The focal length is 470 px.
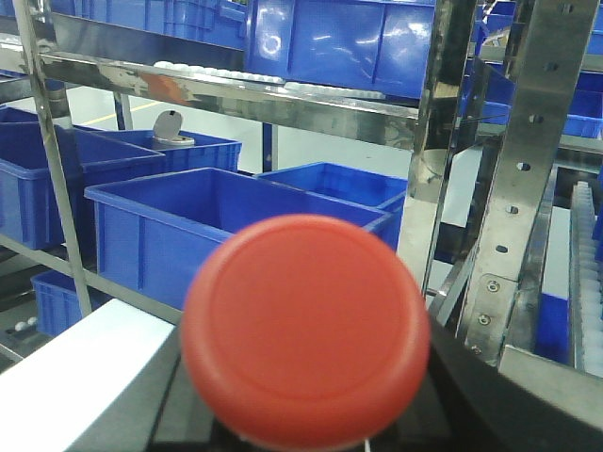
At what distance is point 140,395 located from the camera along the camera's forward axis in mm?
79

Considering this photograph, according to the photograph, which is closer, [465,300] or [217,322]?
[217,322]

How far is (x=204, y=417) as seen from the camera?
76 mm

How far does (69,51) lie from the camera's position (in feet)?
2.590

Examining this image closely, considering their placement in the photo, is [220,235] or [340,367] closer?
[340,367]

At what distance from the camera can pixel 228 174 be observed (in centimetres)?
109.4

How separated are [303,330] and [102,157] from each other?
4.130 ft

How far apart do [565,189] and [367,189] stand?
1.666ft

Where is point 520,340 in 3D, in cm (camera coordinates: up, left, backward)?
(-13.0, -22.0, -46.7)

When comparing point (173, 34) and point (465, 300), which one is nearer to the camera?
point (465, 300)

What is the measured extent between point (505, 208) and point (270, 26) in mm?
667

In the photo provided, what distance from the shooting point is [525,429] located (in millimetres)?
67

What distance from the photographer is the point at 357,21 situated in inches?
35.06

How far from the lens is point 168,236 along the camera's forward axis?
0.766 meters

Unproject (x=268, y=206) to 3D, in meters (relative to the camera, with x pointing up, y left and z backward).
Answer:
(0.007, 0.070, -1.050)

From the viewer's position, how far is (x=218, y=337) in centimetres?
7.3

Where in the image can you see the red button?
(303, 330)

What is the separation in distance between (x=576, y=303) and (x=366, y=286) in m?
0.615
